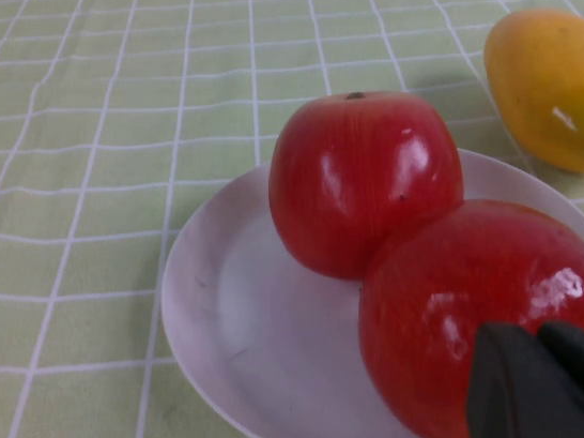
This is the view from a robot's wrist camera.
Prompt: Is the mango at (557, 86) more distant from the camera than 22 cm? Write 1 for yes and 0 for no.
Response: 1

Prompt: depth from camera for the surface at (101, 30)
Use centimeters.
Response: 50.7 cm

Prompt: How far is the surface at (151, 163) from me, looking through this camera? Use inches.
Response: 14.6 in

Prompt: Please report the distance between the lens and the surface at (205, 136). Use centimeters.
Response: 38.8 cm

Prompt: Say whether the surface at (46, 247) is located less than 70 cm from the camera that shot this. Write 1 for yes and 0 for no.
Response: 1

